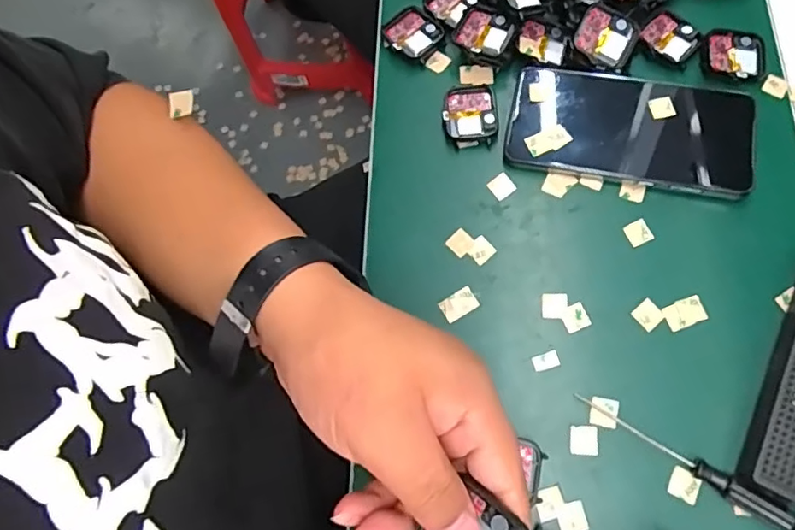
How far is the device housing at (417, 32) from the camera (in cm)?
43.7
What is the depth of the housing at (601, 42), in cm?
40.5
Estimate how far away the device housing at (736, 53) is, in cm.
40.7
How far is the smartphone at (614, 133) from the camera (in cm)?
39.1
